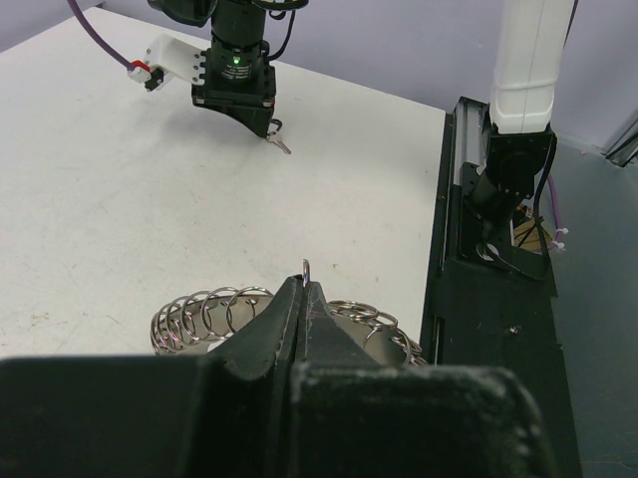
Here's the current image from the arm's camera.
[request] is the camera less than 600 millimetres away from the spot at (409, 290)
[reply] Yes
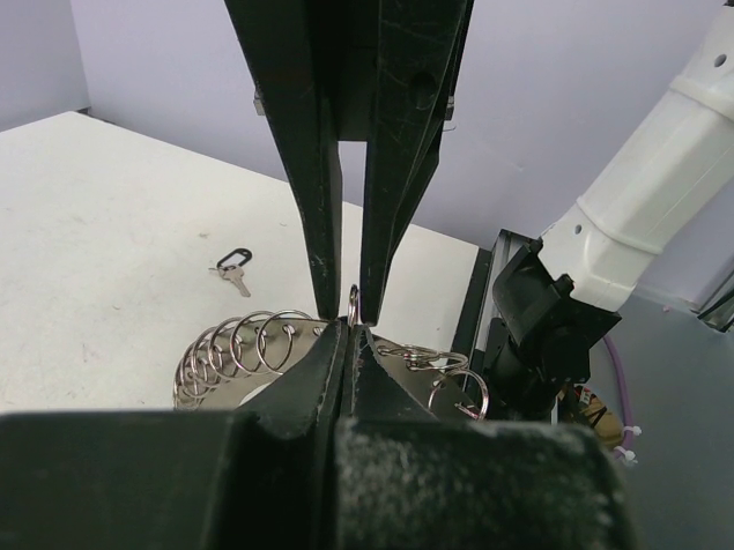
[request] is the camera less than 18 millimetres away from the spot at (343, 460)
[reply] No
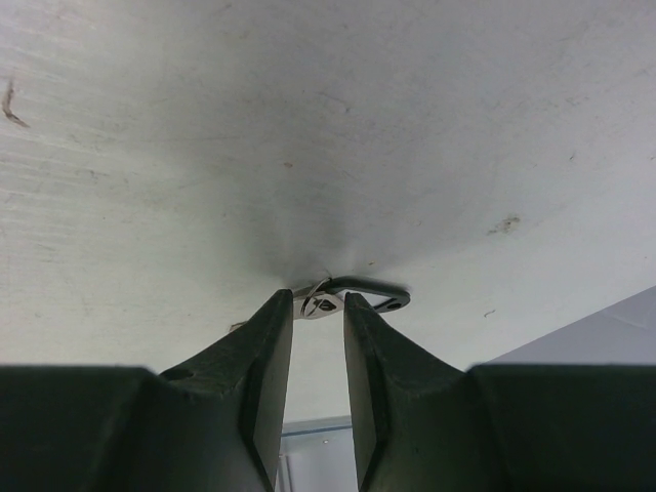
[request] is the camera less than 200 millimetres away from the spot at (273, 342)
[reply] Yes
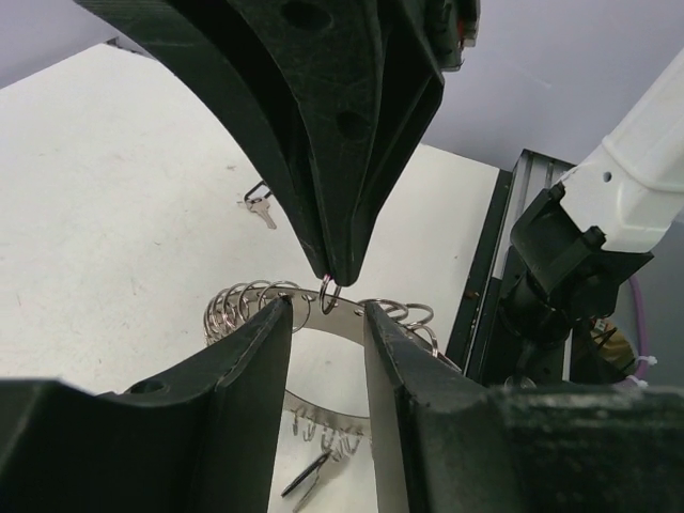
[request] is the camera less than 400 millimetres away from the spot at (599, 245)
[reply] Yes
